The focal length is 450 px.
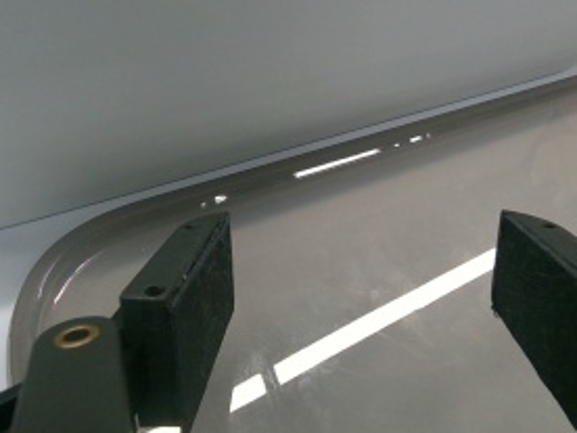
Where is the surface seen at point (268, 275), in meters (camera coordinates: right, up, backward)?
(-0.006, -0.018, -0.136)

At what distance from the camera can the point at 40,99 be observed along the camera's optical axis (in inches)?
4.21

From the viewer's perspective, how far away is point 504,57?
170 millimetres

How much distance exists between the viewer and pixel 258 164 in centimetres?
15.8

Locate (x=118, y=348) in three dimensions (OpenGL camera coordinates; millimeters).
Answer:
(-22, -17, -59)

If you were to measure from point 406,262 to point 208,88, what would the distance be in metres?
0.08

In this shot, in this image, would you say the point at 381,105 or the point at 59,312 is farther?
the point at 381,105

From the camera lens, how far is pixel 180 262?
75 millimetres

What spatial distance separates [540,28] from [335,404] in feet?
0.50

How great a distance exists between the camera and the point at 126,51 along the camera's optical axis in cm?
10.5

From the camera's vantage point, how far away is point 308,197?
0.504 feet

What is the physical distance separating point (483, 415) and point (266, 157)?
0.10 m

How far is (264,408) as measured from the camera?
114 mm

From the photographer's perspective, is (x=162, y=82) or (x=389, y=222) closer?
(x=162, y=82)

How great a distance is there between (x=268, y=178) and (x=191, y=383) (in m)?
0.10

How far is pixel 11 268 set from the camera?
0.438 feet

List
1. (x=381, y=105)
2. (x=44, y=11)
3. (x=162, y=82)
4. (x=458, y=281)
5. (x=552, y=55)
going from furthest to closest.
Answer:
(x=552, y=55)
(x=381, y=105)
(x=458, y=281)
(x=162, y=82)
(x=44, y=11)

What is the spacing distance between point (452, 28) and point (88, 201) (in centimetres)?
12.7

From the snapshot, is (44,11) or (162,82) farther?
(162,82)

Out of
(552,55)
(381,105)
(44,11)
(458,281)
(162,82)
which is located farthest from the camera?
(552,55)

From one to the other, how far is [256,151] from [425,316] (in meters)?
0.08

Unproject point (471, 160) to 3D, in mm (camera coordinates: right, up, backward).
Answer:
(70, 22, -168)

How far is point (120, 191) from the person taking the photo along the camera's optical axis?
14.4 cm
